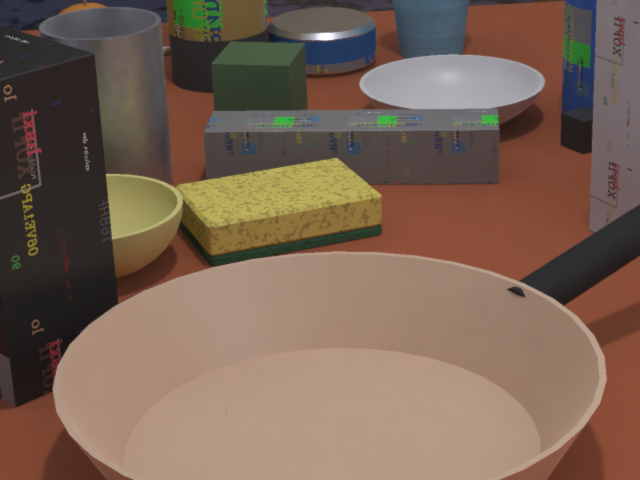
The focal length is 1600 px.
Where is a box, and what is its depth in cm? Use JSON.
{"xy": [360, 143], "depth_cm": 100.5}
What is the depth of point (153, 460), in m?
0.707
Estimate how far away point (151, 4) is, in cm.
423.9
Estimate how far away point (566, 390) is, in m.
0.708
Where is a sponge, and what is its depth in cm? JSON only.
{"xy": [278, 211], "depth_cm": 91.1}
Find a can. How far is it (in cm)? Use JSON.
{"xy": [328, 39], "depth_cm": 121.3}
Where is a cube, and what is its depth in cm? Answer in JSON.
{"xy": [260, 77], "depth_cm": 108.3}
